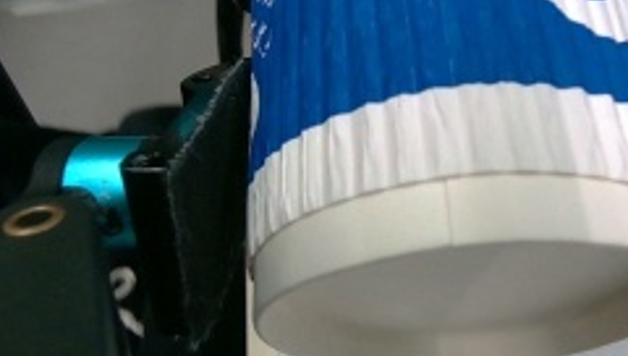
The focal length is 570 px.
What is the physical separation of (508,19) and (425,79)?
0.01 m

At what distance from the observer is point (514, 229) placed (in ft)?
0.20

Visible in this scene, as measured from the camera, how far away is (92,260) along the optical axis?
67 mm

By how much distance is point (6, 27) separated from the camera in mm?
1630

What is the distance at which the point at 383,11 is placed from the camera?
0.239 ft

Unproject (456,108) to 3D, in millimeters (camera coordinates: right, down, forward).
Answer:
(17, -8, 66)

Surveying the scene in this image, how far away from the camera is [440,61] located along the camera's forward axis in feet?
0.23

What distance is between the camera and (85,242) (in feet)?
0.23

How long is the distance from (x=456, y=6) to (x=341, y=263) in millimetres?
35

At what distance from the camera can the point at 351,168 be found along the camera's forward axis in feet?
0.23

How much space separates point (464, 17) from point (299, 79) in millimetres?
24

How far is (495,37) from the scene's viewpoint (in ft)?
0.22

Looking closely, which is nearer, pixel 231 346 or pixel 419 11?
pixel 419 11

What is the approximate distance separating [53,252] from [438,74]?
0.05m

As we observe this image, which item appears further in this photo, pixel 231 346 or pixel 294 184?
pixel 231 346

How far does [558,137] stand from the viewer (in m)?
0.06

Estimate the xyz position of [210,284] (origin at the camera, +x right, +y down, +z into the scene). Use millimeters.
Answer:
(-16, 16, 94)

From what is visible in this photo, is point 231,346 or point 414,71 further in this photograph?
point 231,346

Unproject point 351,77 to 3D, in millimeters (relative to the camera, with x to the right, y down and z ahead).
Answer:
(5, -13, 72)

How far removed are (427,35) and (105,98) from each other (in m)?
1.42
